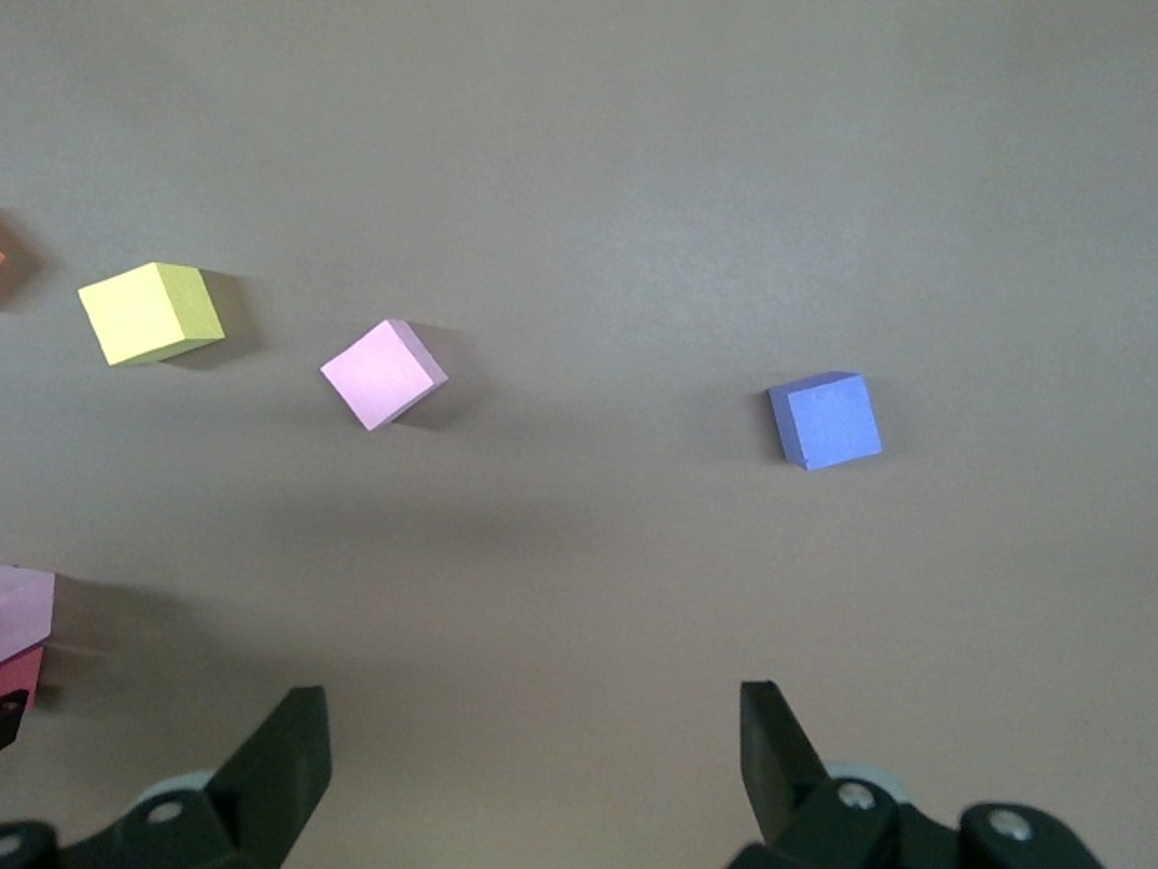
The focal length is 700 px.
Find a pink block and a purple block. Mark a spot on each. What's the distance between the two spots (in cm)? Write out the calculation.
Pink block: at (384, 373), depth ≈ 51.8 cm
Purple block: at (825, 422), depth ≈ 52.1 cm
Offset across the image ≈ 33.0 cm
Depth offset = 52.1 - 51.8 = 0.3 cm
Distance = √(offset across the image² + depth offset²) = √(33.0² + 0.3²) = 33.0 cm
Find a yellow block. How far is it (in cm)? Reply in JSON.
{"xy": [151, 314], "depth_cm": 51.4}
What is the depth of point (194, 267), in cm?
56.9
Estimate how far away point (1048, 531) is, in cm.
58.9
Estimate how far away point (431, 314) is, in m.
0.572
